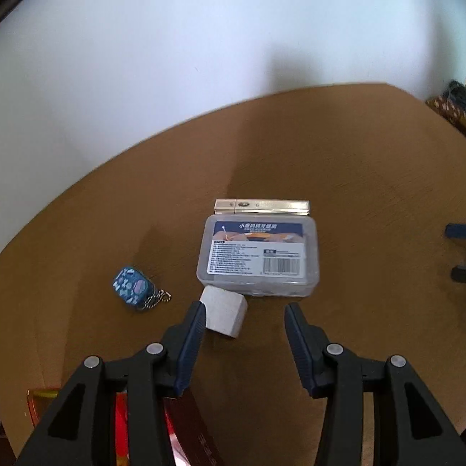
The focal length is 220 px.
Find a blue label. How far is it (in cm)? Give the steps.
Pixel: (258, 256)
Edges: (210, 245), (305, 248)
Span in the image = sqrt((305 - 210)^2 + (248 - 245)^2) = 95 px
Real span: about 7.1 cm
Distance from the camera = focal length * real span / span in the image = 220 * 7.1 / 95 = 16.4 cm
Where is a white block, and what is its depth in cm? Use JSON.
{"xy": [224, 315], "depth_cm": 14.5}
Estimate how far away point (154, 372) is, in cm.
6.5
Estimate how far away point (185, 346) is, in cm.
7.7
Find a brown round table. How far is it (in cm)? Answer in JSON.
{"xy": [373, 200], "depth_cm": 23.9}
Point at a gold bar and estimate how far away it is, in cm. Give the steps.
Pixel: (261, 207)
Edges: (213, 206), (309, 207)
Span in the image = sqrt((309 - 213)^2 + (207 - 206)^2) = 96 px
Real span: about 8.0 cm
Distance from the camera = focal length * real span / span in the image = 220 * 8.0 / 96 = 18.3 cm
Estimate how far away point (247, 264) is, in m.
0.15
